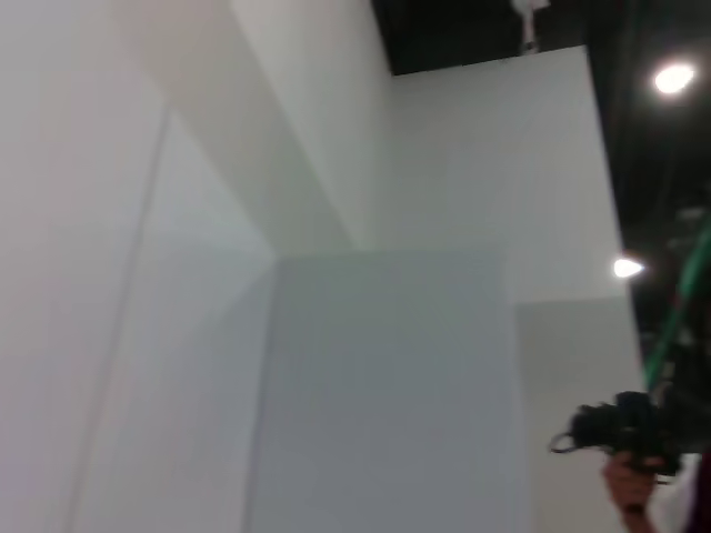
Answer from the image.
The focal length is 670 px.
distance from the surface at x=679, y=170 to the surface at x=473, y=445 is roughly 429.4 cm
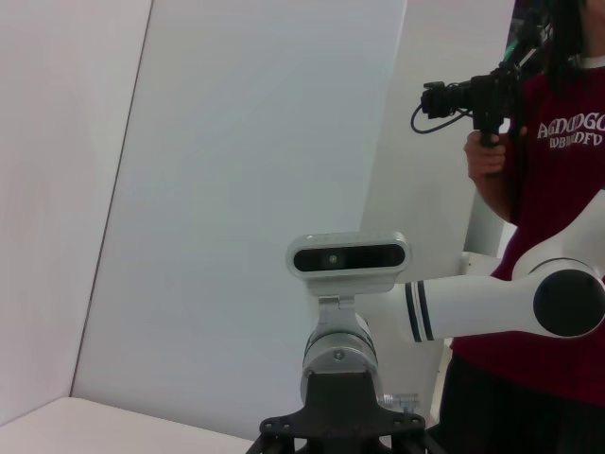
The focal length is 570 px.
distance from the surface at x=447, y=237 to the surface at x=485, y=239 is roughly 23.4 cm
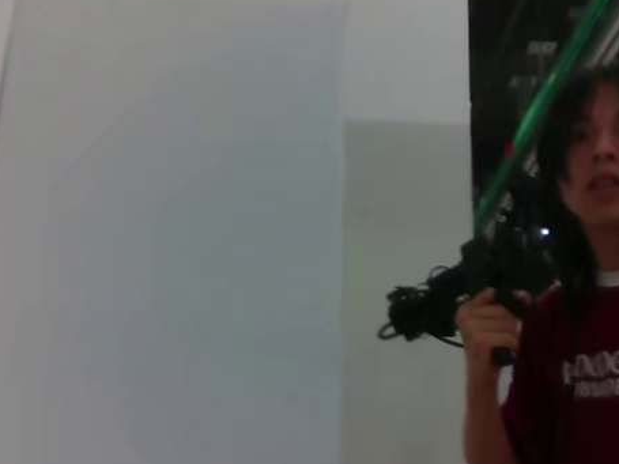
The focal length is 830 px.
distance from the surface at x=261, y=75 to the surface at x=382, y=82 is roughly 134.5 cm
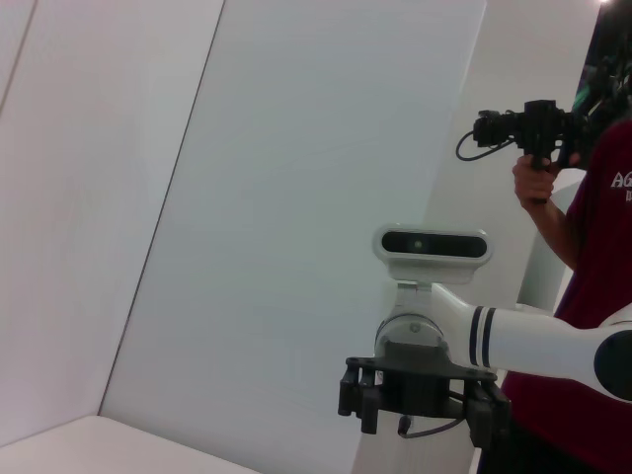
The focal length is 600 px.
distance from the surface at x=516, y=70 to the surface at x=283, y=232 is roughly 143.2 cm
